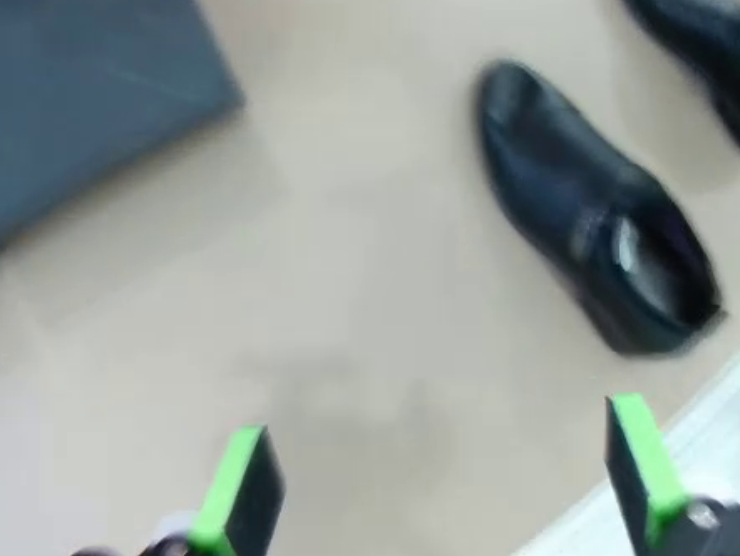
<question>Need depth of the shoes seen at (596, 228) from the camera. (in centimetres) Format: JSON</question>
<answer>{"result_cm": 40.5}</answer>
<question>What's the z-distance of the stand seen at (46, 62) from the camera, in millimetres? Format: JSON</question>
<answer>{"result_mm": 343}</answer>
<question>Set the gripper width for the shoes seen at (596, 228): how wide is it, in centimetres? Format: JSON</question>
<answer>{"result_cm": 9.4}</answer>
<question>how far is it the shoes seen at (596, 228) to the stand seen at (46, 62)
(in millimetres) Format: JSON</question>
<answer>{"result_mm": 397}</answer>
